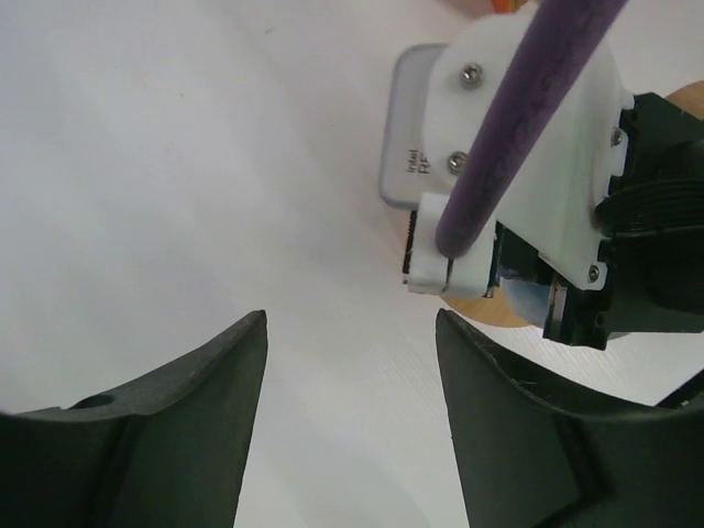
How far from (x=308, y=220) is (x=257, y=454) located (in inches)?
9.09

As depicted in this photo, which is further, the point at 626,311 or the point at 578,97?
the point at 626,311

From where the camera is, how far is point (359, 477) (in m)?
0.413

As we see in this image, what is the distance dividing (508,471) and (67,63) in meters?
0.514

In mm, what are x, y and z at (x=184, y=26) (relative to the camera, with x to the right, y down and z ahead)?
(-169, -237, 419)

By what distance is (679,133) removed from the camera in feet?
0.467

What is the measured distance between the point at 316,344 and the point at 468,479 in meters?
0.314

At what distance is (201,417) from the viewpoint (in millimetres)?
87

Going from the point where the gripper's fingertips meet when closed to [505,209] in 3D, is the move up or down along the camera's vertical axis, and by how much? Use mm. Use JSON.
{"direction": "up", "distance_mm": 33}

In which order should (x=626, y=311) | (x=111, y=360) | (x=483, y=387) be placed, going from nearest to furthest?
(x=483, y=387), (x=626, y=311), (x=111, y=360)

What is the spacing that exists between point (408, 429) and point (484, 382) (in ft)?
1.141

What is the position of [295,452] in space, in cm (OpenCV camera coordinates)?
(-5.8, 17.8, 41.2)

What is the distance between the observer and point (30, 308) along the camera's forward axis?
408mm

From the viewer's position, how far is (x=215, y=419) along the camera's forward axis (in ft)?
0.310

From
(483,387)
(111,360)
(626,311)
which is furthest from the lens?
(111,360)

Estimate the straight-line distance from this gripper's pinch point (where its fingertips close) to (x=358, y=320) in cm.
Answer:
27.1

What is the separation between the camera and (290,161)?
0.419m

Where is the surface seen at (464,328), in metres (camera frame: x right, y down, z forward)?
(0.030, 0.017, 0.120)

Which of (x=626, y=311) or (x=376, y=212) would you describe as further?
(x=376, y=212)

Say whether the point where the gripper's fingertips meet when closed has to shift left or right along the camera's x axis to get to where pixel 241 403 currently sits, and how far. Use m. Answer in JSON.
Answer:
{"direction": "left", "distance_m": 0.029}

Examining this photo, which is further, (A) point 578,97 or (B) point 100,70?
(B) point 100,70

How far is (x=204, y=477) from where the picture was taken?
8.8 centimetres

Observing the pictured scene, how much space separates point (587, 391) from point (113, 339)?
432mm

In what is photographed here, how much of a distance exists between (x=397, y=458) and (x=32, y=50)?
0.532m

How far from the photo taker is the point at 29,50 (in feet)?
1.358

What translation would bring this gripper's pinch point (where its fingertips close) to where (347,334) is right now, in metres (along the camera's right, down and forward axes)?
(-0.007, 0.048, 0.268)

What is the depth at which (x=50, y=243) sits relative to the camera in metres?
0.410
